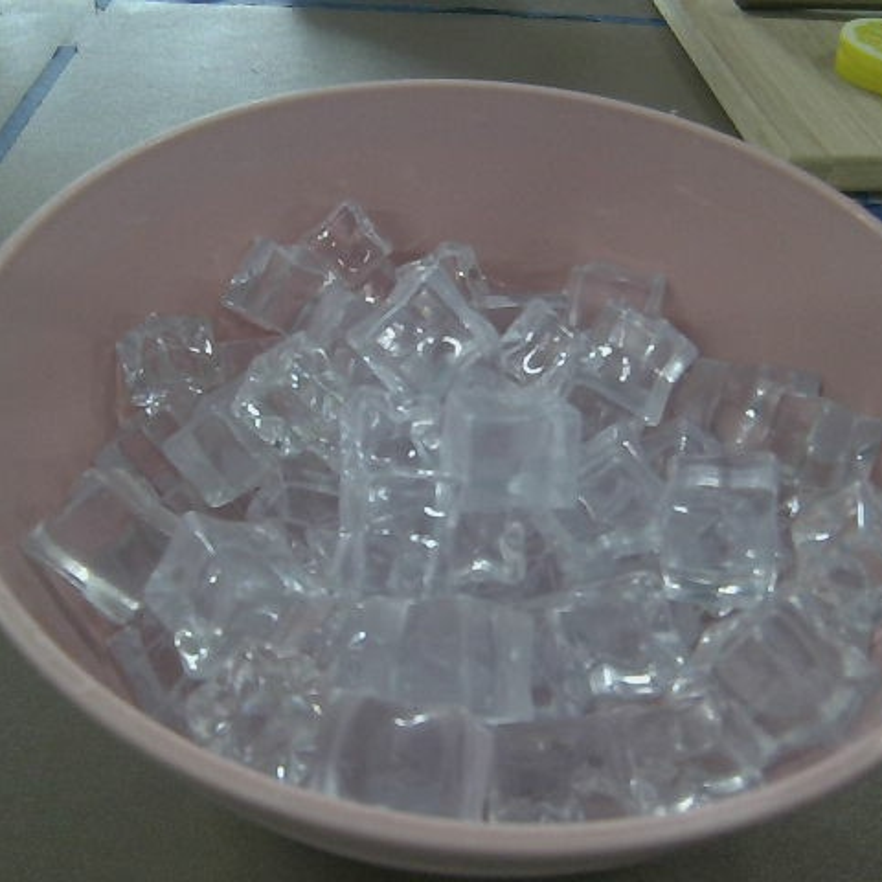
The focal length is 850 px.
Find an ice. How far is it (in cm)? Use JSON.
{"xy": [717, 555], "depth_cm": 16.6}
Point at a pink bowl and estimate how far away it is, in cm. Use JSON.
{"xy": [550, 179], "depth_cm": 24.4}
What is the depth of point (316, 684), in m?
0.145
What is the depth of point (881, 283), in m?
0.191
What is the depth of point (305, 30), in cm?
49.1
